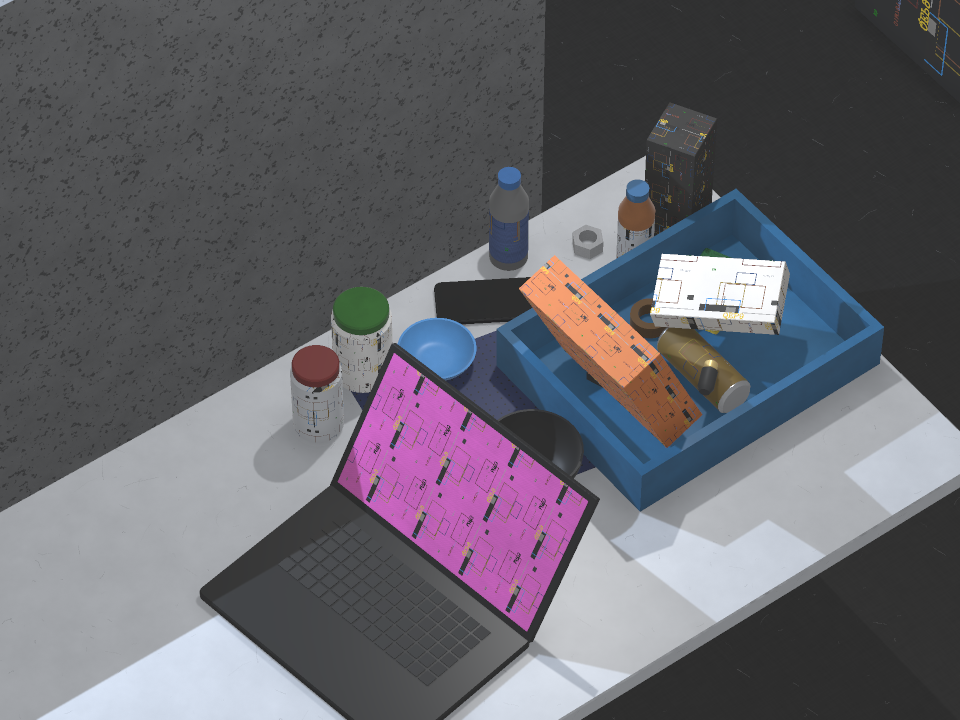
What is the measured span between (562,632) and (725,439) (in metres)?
0.344

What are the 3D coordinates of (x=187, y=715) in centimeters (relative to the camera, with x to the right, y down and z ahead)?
(-35.6, 43.3, 493.3)

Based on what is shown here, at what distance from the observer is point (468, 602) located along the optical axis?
5025 millimetres

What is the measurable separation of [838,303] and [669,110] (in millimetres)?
337

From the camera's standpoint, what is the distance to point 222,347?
225.35 inches

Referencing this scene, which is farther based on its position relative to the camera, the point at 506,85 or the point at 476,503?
the point at 506,85

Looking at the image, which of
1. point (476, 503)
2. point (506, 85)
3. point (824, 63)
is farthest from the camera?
point (824, 63)

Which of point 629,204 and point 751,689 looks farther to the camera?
point 751,689

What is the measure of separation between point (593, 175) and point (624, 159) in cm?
6.1

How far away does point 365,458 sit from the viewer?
200.85 inches

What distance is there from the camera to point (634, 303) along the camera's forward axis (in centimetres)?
534.2

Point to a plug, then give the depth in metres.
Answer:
(708, 377), 5.174 metres

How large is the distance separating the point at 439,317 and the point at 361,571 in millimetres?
426

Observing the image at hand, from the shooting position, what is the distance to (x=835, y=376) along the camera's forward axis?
17.144ft

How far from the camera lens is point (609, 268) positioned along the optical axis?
17.341 ft

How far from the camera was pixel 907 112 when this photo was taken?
6550 millimetres

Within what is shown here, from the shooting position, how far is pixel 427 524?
5.057 m

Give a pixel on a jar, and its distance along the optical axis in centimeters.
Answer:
(317, 393), 511.4 centimeters

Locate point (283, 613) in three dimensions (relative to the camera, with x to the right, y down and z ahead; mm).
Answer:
(-243, 314, 5015)
